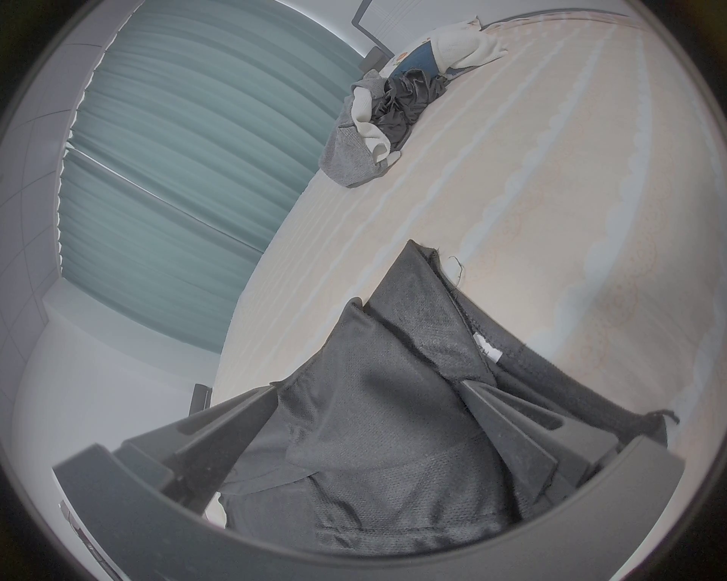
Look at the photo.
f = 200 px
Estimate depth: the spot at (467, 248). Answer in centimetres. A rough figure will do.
~13cm.
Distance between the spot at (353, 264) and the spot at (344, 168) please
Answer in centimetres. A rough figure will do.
~22cm.
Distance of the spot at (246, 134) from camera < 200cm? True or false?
True.
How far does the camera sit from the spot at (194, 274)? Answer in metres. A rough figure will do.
~1.48m.
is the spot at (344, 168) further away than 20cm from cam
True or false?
True.
